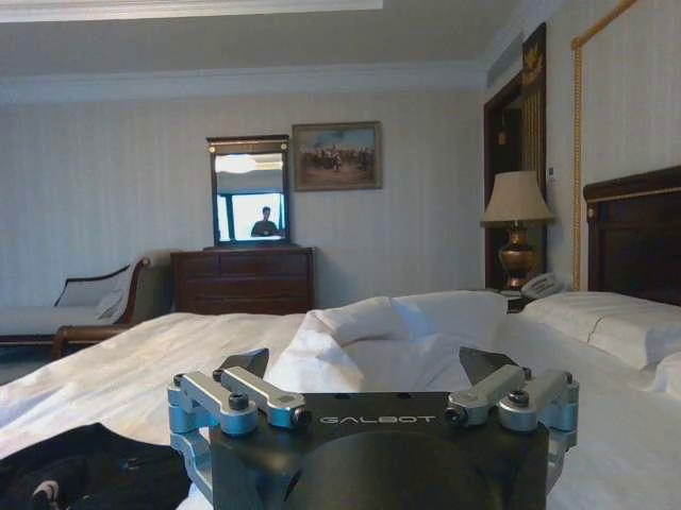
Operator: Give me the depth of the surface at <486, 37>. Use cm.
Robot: 328 cm
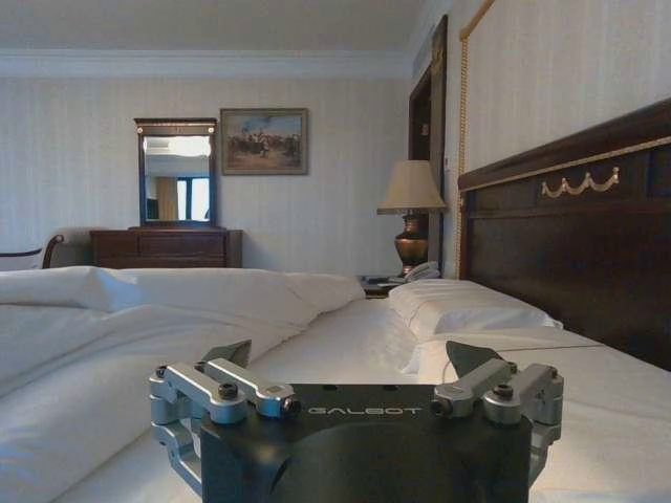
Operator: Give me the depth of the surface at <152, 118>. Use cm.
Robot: 369 cm
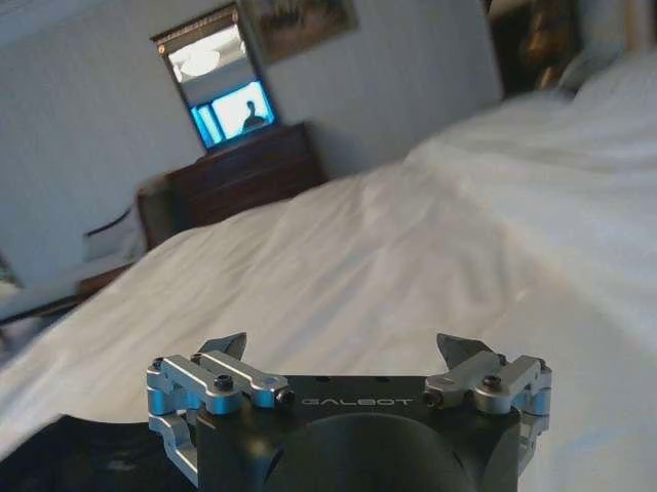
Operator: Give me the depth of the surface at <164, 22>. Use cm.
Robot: 313 cm
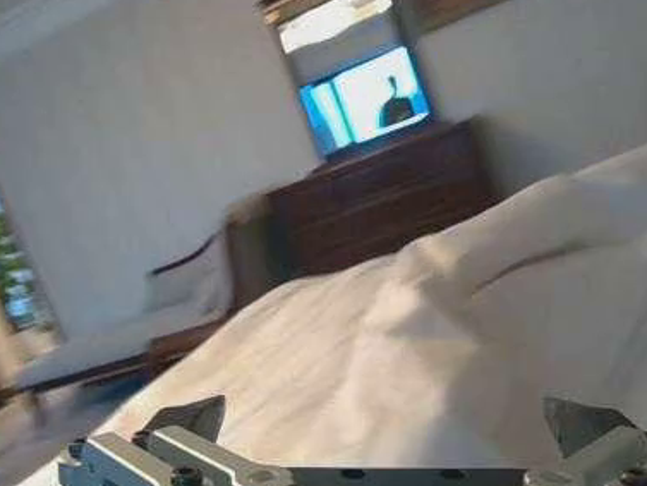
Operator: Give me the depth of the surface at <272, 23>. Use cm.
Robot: 380 cm
